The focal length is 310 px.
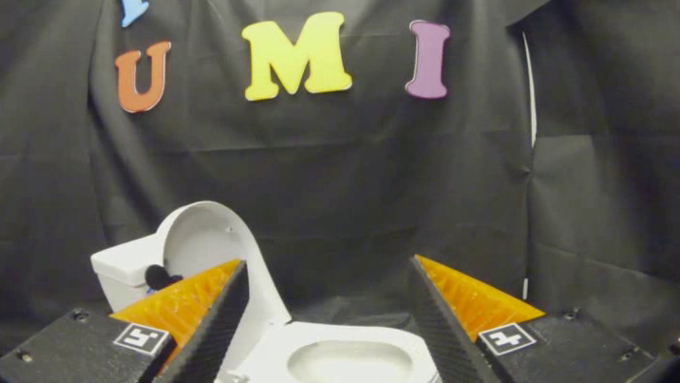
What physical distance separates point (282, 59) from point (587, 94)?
97.7cm

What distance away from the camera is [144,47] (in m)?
0.954

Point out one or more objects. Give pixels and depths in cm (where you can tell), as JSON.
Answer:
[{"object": "bowl", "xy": [348, 373]}, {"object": "toilet lid", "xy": [206, 244]}, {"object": "tank", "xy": [126, 269], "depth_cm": 38.4}]

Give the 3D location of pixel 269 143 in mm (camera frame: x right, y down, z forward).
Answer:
(-252, -189, 1057)

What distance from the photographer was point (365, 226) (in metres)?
1.126

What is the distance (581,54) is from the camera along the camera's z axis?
527 mm

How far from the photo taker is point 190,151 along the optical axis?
108.4 cm

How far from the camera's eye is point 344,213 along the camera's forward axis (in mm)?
1116

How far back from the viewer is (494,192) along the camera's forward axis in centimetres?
97.3

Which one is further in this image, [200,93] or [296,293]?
[296,293]

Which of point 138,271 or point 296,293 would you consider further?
point 296,293

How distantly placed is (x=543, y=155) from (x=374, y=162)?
57.7 cm

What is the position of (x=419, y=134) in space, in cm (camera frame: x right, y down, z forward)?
(27.4, -21.8, 101.2)

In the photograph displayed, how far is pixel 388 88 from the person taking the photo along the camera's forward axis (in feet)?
3.148

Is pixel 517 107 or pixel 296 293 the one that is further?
pixel 296 293

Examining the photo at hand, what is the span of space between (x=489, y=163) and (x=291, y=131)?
0.705m

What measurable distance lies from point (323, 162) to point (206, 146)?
0.454 metres

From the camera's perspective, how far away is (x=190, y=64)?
974mm
